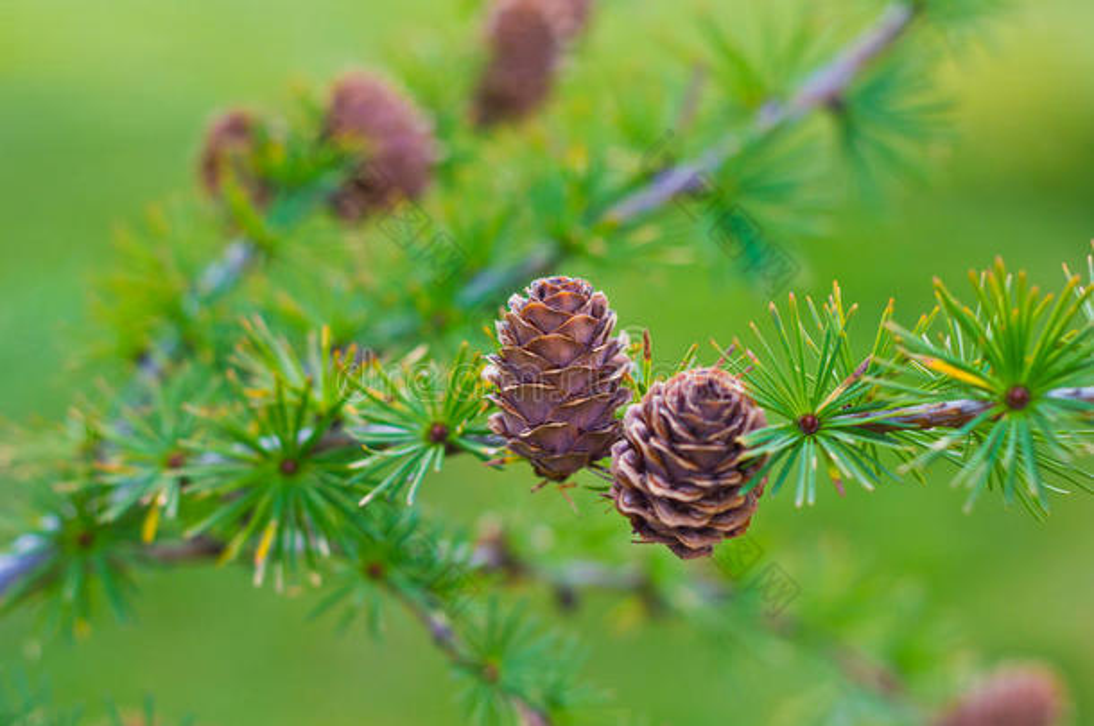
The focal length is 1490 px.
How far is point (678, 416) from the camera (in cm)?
20.2
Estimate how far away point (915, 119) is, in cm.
35.1
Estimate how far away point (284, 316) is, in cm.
29.0
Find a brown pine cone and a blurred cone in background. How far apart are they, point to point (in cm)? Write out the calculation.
Brown pine cone: at (558, 377), depth ≈ 21.0 cm
Blurred cone in background: at (379, 144), depth ≈ 31.9 cm
Gap across the image ≈ 6.1 cm
Depth gap = 31.9 - 21.0 = 10.9 cm
Straight-line distance = √(gap across the image² + depth gap²) = √(6.1² + 10.9²) = 12.5 cm
